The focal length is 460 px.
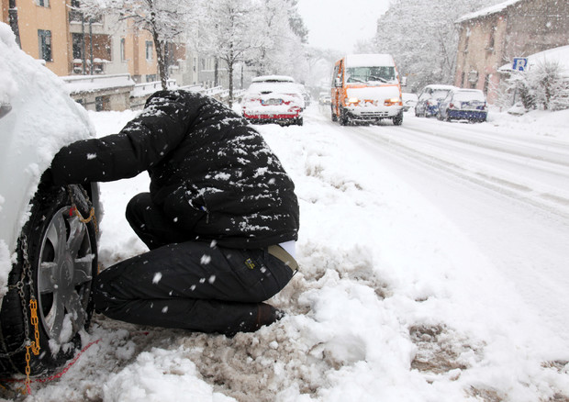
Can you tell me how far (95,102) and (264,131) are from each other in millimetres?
13267

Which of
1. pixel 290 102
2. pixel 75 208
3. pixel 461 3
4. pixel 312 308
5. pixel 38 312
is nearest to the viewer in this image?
pixel 38 312

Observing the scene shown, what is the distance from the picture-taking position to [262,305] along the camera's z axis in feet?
7.63

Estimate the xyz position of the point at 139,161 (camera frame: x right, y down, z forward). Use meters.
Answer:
(-0.66, -0.18, 2.10)

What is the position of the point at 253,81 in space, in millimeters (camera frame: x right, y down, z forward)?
(-984, -3831, 14609)

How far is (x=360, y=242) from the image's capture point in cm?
338

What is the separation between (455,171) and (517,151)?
3578 mm

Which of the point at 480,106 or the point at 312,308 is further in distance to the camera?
the point at 480,106

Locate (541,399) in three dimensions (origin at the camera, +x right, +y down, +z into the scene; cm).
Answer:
(106, 82, 189)

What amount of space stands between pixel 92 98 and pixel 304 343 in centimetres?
1913

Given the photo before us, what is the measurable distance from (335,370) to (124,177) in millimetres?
1305

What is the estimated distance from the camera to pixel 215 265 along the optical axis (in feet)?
7.14

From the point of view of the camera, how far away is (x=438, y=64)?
47688mm

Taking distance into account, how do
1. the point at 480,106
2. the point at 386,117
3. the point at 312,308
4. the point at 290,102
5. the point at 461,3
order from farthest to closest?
the point at 461,3 → the point at 480,106 → the point at 386,117 → the point at 290,102 → the point at 312,308

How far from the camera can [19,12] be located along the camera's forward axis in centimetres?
2517

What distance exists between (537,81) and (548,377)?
70.9 ft

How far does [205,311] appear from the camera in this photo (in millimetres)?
2205

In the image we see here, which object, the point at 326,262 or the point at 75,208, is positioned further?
the point at 326,262

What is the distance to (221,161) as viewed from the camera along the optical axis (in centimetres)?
226

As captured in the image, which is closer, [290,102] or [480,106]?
[290,102]

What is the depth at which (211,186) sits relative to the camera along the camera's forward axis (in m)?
2.20

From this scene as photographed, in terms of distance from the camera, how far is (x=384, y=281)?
2.89m

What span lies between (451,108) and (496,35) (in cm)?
2032
